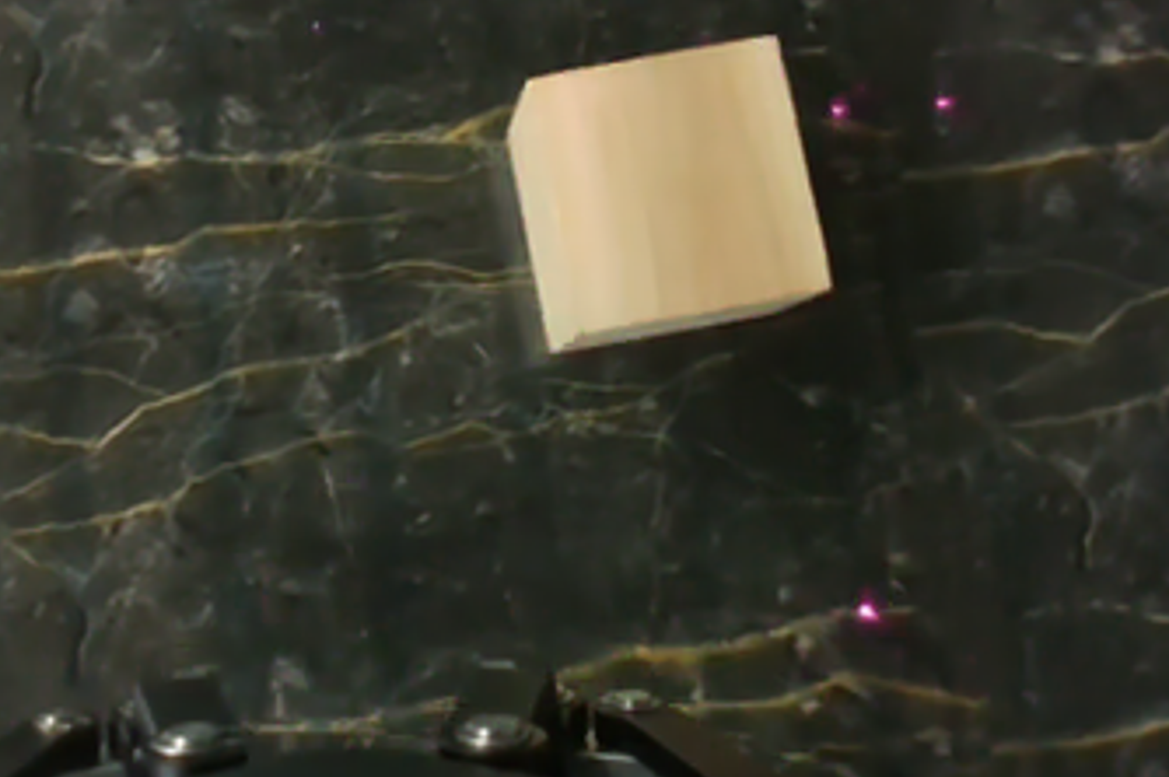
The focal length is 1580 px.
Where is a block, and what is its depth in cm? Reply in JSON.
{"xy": [677, 243], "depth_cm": 35.7}
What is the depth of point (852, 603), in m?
0.401
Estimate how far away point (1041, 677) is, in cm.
39.8
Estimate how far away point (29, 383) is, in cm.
40.8
